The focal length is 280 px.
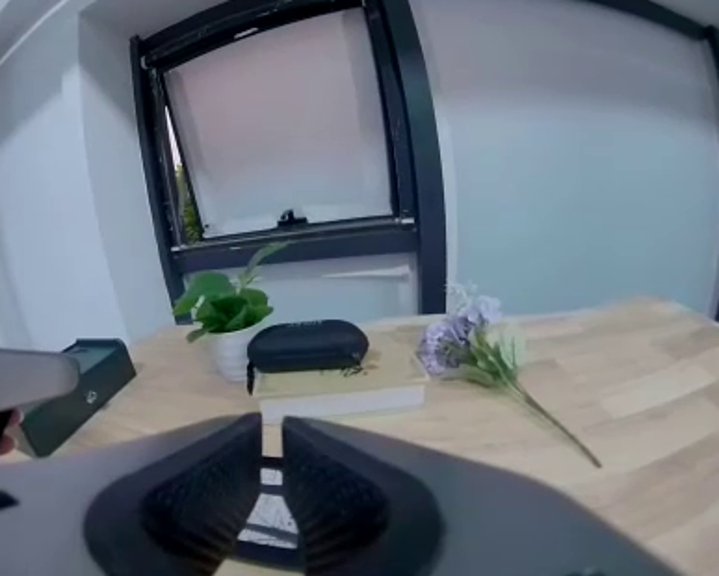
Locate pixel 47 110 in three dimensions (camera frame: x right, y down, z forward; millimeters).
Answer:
(-932, -586, 434)

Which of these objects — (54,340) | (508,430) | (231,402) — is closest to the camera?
(508,430)

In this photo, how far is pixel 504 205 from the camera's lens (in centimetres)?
91.1

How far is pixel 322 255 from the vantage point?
0.89m

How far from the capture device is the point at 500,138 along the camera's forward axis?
33.61 inches

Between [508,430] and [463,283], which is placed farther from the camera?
[463,283]

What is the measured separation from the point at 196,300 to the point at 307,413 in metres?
0.21

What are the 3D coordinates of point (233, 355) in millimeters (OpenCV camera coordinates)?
(-186, 105, 385)

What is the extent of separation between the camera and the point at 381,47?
72.3cm

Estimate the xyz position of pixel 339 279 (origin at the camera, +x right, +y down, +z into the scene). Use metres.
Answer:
(-0.068, -0.028, 0.953)

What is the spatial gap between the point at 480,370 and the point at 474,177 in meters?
0.72

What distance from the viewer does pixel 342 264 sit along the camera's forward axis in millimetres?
935

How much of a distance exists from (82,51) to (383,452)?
113.9 centimetres

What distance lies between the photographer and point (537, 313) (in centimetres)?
101.3

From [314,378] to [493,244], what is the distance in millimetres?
824

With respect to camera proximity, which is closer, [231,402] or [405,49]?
[231,402]

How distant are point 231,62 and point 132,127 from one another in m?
0.43

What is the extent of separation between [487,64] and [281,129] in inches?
29.00

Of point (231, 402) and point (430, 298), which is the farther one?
point (430, 298)

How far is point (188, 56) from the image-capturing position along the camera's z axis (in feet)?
2.20

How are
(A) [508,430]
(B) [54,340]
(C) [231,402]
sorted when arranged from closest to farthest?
(A) [508,430] < (C) [231,402] < (B) [54,340]

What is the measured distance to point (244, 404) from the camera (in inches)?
14.11

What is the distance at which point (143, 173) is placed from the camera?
0.74m
